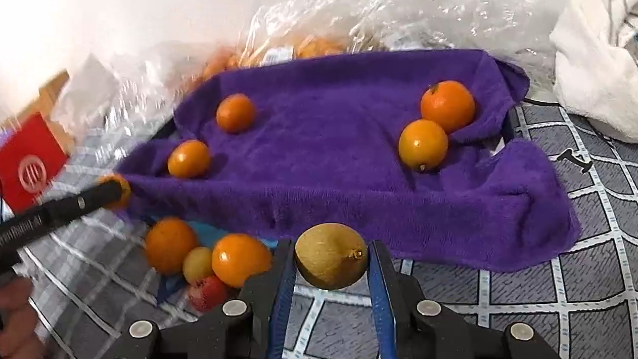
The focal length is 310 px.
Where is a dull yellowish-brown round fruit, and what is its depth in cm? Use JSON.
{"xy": [330, 262], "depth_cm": 10.6}
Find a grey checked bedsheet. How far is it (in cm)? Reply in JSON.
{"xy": [578, 306], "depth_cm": 10.7}
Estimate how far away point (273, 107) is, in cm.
33.5
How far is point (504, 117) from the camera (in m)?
0.190
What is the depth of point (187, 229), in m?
0.192
